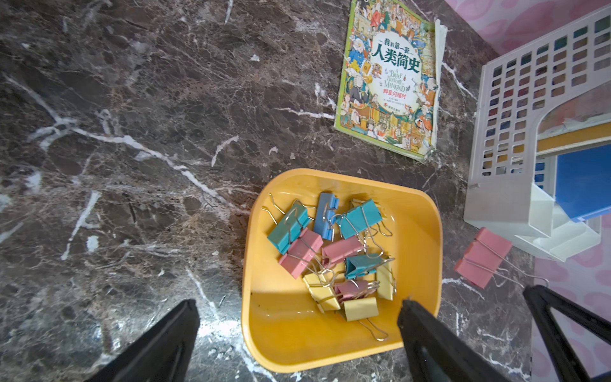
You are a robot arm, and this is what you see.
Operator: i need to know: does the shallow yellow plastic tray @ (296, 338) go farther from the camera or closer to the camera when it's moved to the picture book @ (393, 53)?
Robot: farther
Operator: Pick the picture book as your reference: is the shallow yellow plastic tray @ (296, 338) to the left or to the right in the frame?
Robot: left
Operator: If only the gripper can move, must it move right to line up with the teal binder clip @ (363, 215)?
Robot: yes
